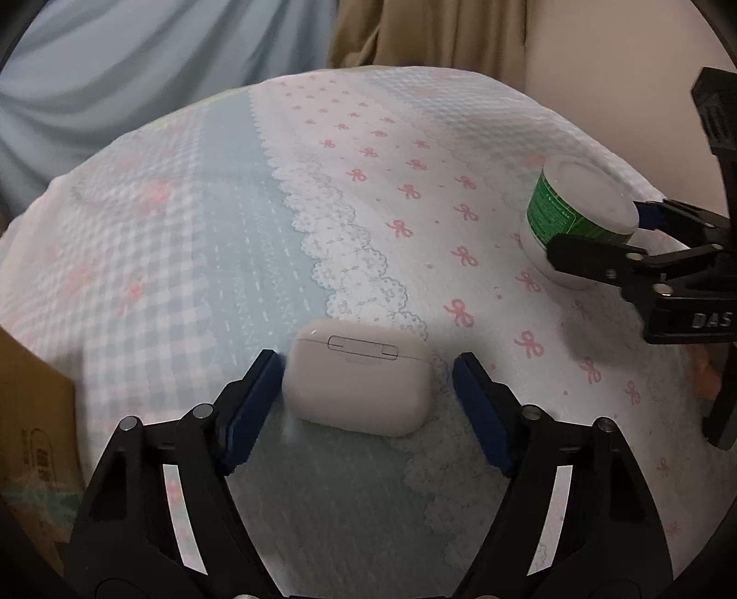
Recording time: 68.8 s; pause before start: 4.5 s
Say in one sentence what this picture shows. Black gripper jaws are positioned around a small white rounded case on a patterned cloth, with a second gripper at the right beside a white tub.
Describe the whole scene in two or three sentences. A cloth with blue checks, lace-like bands and pink bows covers a surface, and a white rounded case lies on it between dark gripper jaws. At the right, another black gripper is at a white tub with a green label. Part of a cardboard box shows at the left edge, and blue and brown fabric hangs in the background.
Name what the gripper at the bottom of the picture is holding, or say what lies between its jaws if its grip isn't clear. A white rounded case between its jaws
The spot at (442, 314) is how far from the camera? I'd estimate 0.117 metres.
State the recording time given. The recording time is 68.8 s.
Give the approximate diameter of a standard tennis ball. About 6.7 cm
